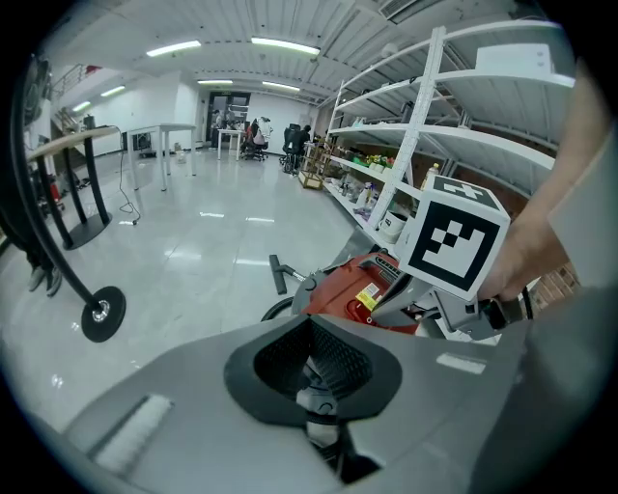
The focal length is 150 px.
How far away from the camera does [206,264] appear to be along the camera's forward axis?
2.270 feet

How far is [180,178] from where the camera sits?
64.31 inches

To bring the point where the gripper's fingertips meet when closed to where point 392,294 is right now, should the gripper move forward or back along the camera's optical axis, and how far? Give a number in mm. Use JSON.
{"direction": "forward", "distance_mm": 58}

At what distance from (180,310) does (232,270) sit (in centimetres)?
31.6

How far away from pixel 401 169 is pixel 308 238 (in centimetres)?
84.0

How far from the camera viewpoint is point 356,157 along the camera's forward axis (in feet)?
5.282

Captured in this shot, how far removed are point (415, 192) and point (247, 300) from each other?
1096mm

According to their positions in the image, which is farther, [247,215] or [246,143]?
[246,143]

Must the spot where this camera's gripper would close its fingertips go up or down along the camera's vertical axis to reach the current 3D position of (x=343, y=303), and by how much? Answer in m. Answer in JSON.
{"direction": "down", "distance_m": 0.045}

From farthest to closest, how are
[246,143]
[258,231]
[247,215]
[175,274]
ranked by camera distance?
[246,143], [247,215], [258,231], [175,274]

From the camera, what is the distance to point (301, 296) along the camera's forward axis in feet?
1.055

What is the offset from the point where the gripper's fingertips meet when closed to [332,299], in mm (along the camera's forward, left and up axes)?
(127, -34, -40)

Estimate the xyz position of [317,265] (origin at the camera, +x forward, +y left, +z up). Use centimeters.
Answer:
(90.7, -5.8, -13.3)

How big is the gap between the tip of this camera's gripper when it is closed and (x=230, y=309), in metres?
0.605

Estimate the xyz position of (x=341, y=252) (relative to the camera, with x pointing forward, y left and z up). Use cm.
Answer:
(54.2, -12.6, -2.9)

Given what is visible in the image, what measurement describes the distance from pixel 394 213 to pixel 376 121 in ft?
6.624

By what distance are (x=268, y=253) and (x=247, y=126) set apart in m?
4.642

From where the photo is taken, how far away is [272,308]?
0.591 m

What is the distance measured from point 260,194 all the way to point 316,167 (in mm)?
1346

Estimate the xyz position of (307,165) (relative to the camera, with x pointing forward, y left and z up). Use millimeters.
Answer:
(2467, 7, 1447)

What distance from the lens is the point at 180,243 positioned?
74.7 cm

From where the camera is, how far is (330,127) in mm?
2142

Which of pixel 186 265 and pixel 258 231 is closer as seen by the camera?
pixel 186 265

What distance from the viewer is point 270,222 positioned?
3.897 feet

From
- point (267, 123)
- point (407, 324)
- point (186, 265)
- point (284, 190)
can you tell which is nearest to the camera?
point (407, 324)

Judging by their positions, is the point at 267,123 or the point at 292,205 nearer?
the point at 292,205

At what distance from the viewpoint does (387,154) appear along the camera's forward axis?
1639 millimetres
